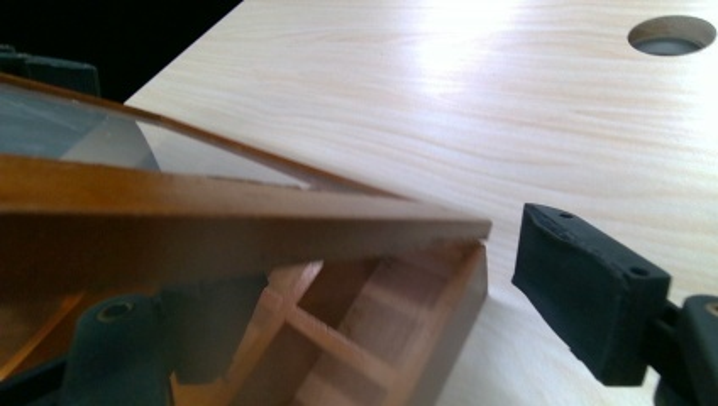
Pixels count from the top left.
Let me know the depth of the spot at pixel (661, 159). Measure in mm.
~209 mm
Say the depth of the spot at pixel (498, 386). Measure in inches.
~6.6 in
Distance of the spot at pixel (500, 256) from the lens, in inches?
~8.1 in
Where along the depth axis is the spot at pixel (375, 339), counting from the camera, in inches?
~7.7 in
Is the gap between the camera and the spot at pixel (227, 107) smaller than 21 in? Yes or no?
yes
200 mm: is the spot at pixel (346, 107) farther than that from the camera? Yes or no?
yes
